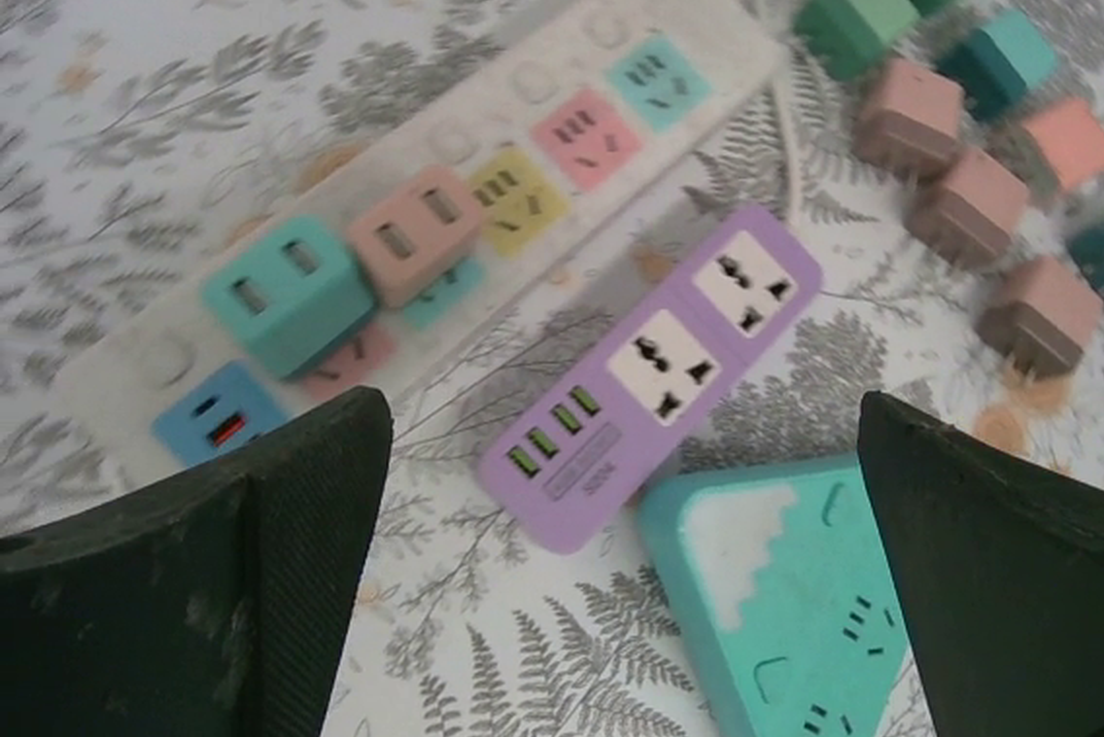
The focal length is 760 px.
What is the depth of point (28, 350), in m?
0.267
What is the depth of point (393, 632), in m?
0.276
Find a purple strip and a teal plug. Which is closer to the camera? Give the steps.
Purple strip: pixel (652, 376), depth: about 28.9 cm
Teal plug: pixel (288, 294), depth: about 21.9 cm
Compare the depths: 21.9 < 28.9
Closer: teal plug
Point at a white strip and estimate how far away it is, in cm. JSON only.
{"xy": [584, 94], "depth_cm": 30.8}
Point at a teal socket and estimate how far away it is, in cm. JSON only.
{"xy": [797, 638], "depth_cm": 27.3}
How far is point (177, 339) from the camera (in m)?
0.253
